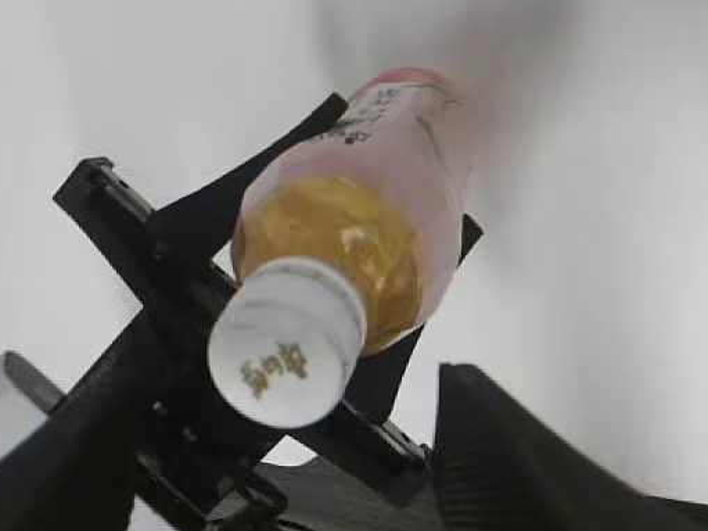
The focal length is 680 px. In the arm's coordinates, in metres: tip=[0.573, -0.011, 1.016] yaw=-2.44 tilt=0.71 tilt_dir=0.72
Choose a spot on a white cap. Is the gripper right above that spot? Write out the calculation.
White cap: pixel (287, 337)
Going straight down, the gripper lands at: (646, 151)
Error right in the picture ≈ -0.021 m
Error up in the picture ≈ -0.003 m
Picture right, in the arm's axes = (cos(yaw), sin(yaw)) = (cos(-2.44), sin(-2.44)) = (-0.764, -0.645)
Picture up, in the arm's axes = (-sin(yaw), cos(yaw)) = (0.645, -0.764)
Move = error right × picture right + error up × picture up = -0.021 × (-0.764, -0.645) + (-0.003) × (0.645, -0.764) = (0.014, 0.016) m
Target = tip + move = (0.573, -0.011) + (0.014, 0.016) = (0.587, 0.005) m
Distance to move = √(0.014² + 0.016²) = 0.021 m
Lined up (within 0.02 m)? 0.021 ≥ 0.02, so no
